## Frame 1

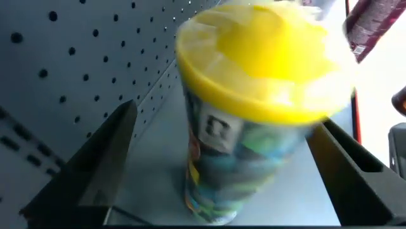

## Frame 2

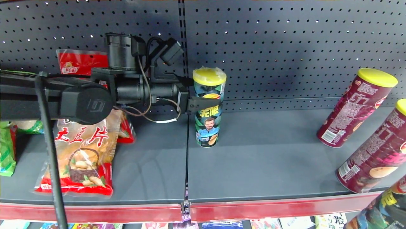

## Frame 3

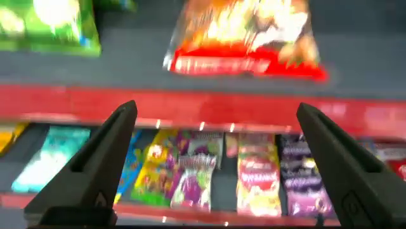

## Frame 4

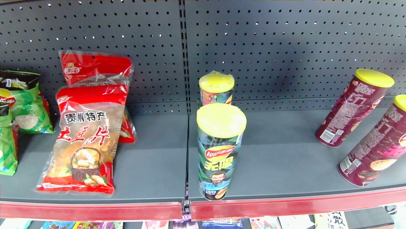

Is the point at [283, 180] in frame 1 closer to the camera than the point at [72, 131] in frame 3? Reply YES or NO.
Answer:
YES
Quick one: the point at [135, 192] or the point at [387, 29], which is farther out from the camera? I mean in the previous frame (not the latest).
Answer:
The point at [135, 192]
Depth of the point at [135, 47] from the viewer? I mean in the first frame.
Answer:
22 cm
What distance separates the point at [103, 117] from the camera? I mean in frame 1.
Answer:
21 cm
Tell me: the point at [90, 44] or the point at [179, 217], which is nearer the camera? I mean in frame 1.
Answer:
The point at [90, 44]
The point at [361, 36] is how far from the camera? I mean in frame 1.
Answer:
34 cm
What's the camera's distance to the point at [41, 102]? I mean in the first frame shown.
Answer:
14 cm
